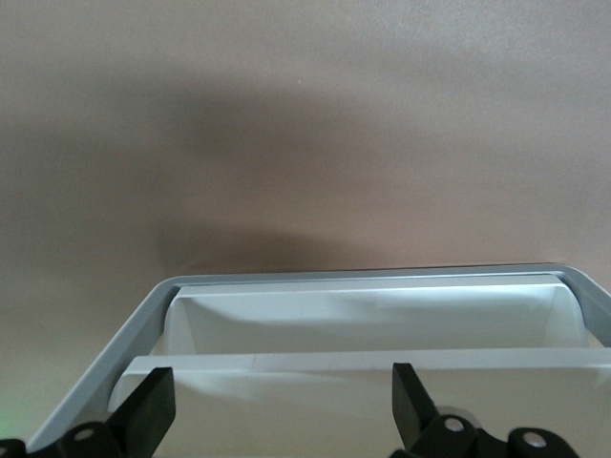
How far apart are the spot at pixel (566, 159) and the spot at pixel (428, 387) in real space, point to point in centimetres? Leave out the unit.

15.5

How far apart are the spot at pixel (463, 44) and the spot at pixel (530, 77) in real space, point to point in centimetres? Leave out the unit.

4.1

How far apart are the spot at pixel (568, 79) and the spot at pixel (343, 279) in real space, point to point in centimetres? Leave out the unit.

16.9

depth of the spot at pixel (568, 79)
[centimetres] Leave out the unit.

19.6

In this picture, how far from the camera is the spot at pixel (343, 279) in centimetres? Leave out the unit.

24.6

Quick one: depth of the spot at pixel (530, 77) in centimetres? Leave out the unit.

19.6

Depth of the spot at pixel (566, 159) from the viewer in centimetres? Leave out the unit.

21.4

So how far away from us is the spot at pixel (428, 387) in this picture in centimetres? Leave out the unit.

17.6

